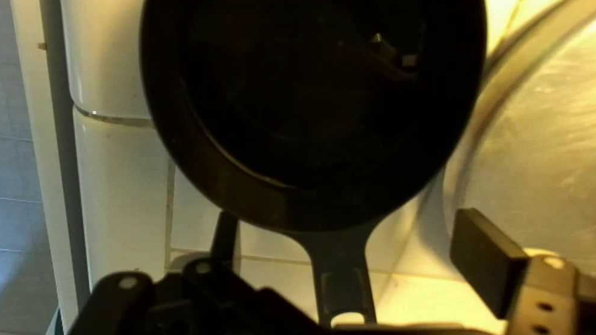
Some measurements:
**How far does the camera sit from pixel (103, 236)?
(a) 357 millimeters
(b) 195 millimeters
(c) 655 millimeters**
b

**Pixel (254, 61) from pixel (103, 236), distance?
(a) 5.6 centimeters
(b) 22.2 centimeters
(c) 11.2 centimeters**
c

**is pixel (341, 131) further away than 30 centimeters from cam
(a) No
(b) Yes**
a

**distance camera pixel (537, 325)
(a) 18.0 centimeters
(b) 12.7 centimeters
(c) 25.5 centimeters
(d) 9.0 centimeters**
d

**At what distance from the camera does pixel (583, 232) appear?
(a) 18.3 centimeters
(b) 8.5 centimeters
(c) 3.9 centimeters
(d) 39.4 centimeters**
a

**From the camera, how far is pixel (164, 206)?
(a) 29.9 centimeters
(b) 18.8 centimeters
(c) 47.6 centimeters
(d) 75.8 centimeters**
b

